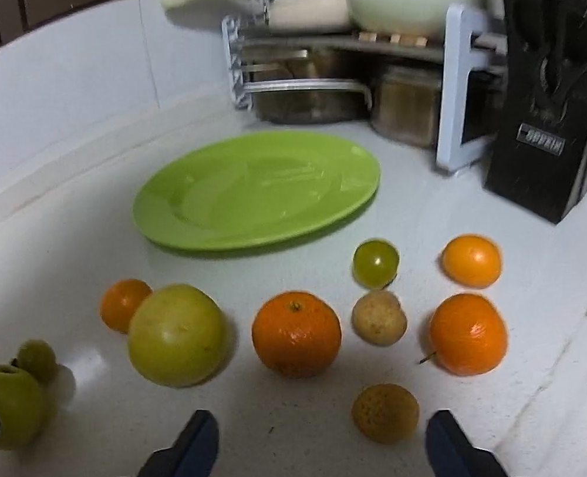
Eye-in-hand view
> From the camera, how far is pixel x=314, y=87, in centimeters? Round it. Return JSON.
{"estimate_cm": 42}
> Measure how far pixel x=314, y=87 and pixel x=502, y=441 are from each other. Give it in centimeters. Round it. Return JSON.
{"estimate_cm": 41}
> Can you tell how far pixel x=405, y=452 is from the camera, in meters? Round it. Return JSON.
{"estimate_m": 0.13}
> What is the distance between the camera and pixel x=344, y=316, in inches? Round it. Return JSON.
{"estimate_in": 8}
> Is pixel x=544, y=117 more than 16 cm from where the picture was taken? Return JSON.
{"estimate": true}
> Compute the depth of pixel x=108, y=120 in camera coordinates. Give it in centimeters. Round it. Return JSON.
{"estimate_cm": 49}
